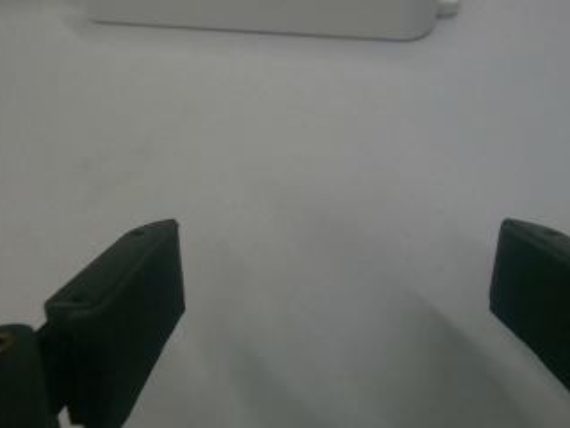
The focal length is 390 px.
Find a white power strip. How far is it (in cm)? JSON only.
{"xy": [389, 20], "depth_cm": 18.7}
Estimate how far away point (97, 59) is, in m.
0.206
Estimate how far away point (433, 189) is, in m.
0.142
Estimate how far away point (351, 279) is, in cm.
12.4
